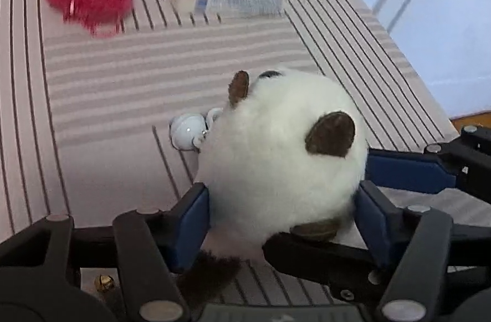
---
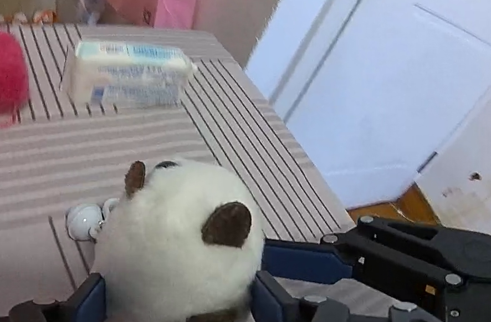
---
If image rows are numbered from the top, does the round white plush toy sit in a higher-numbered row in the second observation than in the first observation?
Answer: Yes
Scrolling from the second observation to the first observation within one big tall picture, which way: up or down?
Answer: Down
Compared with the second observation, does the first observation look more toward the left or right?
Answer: Left
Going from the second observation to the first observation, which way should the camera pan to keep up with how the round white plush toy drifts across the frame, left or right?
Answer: Right
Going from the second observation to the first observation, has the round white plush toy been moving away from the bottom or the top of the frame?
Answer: The bottom
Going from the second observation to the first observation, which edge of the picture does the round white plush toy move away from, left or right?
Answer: Left
